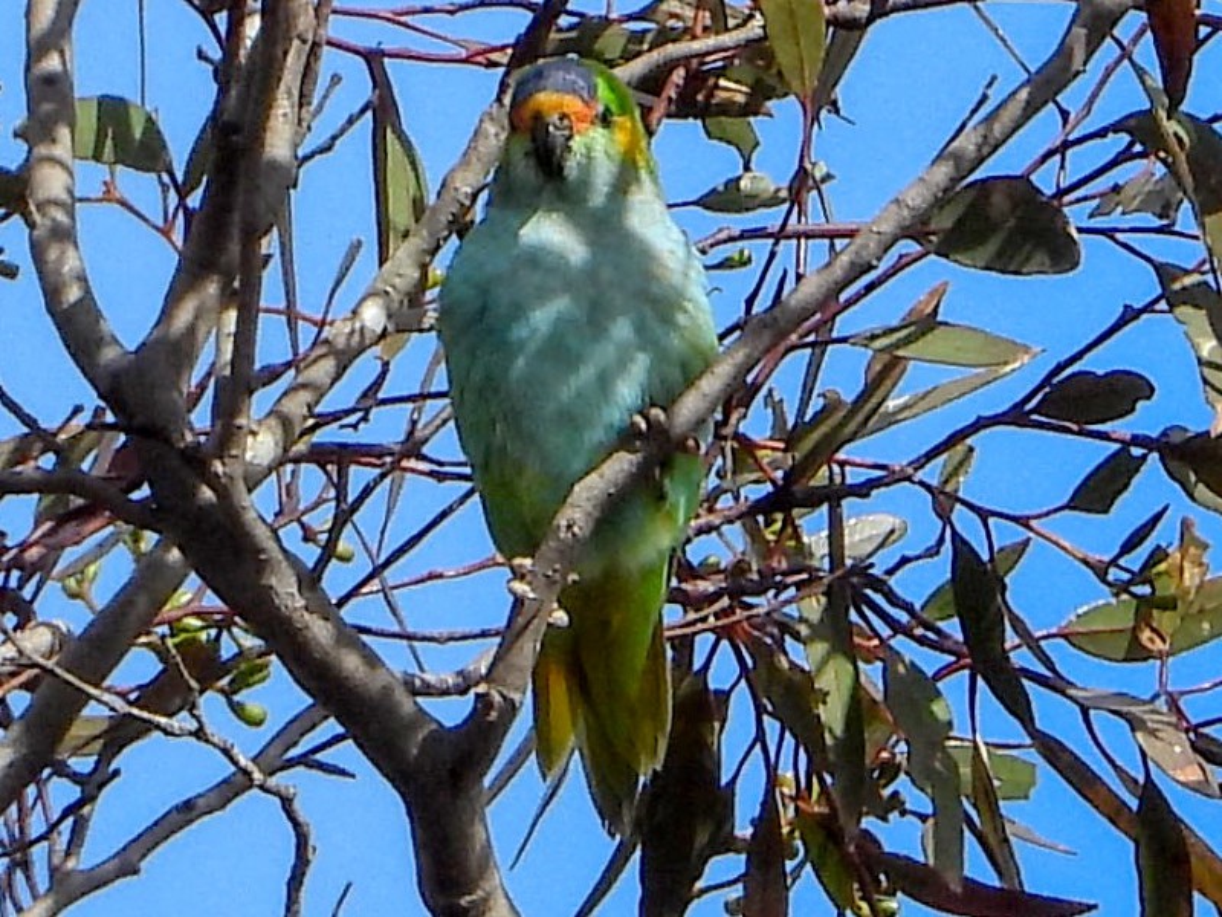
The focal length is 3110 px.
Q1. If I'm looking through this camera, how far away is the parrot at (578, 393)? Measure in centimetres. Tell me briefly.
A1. Roughly 83.9 cm from the viewpoint.

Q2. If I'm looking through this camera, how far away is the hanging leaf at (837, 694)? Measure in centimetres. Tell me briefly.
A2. Roughly 77.6 cm from the viewpoint.

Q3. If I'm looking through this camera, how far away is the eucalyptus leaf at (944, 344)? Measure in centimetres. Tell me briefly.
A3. Roughly 78.7 cm from the viewpoint.

